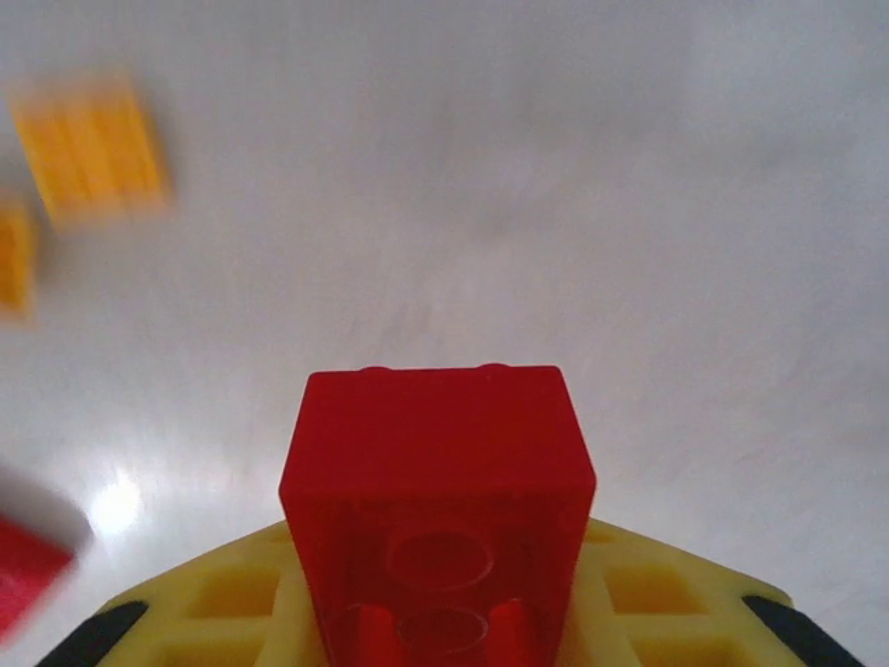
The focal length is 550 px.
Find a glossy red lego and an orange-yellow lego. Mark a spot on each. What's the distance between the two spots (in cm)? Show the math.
Glossy red lego: at (436, 487), depth: about 5.2 cm
Orange-yellow lego: at (85, 132), depth: about 15.0 cm
Offset in the image plane: about 12.1 cm
Depth offset = 15.0 - 5.2 = 9.8 cm
Total distance = sqrt(offset in the image plane^2 + depth offset^2) = sqrt(12.1^2 + 9.8^2) = 15.6 cm
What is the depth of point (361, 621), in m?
0.061
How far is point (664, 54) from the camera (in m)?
0.203
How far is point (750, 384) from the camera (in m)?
0.250
